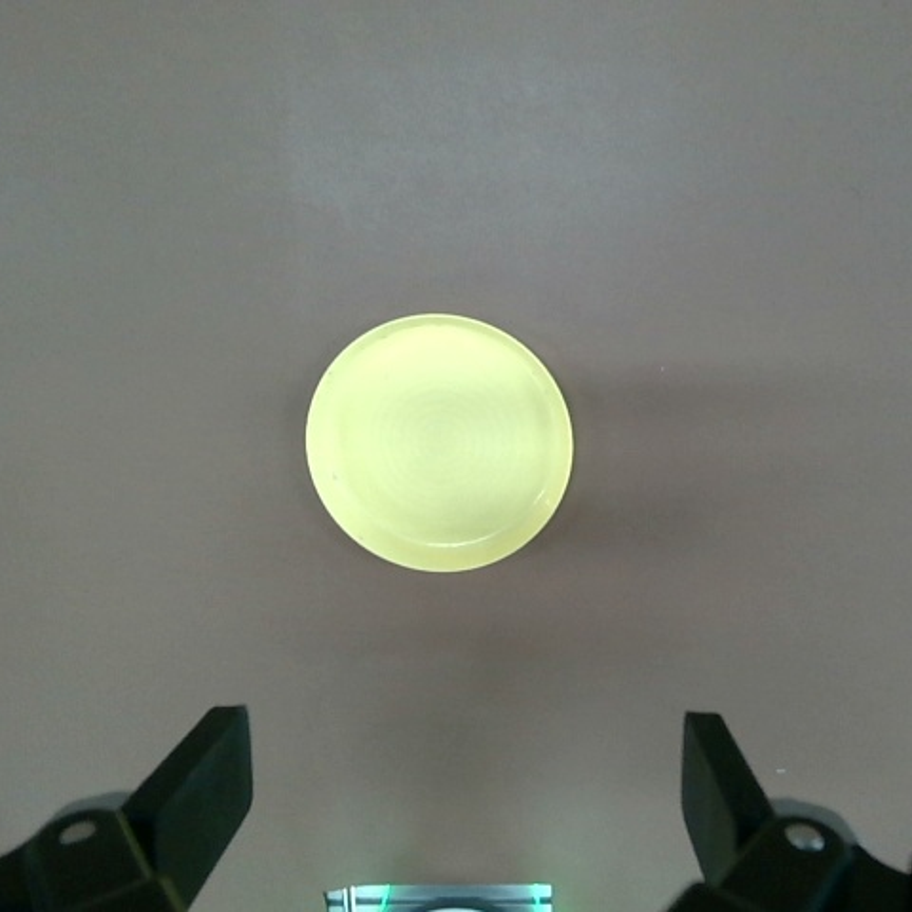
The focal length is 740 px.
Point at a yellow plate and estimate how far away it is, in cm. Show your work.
Location: (437, 428)
Edge pixels: (306, 442), (570, 442)
Size in the image = 570 − 306 = 264 px
Physical size ≈ 18.6 cm
Distance from the camera = focal length × physical size ÷ size in the image = 740 × 18.6 ÷ 264 = 52.1 cm
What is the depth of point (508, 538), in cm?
53.5
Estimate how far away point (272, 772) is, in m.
0.606
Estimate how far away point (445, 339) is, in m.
0.502
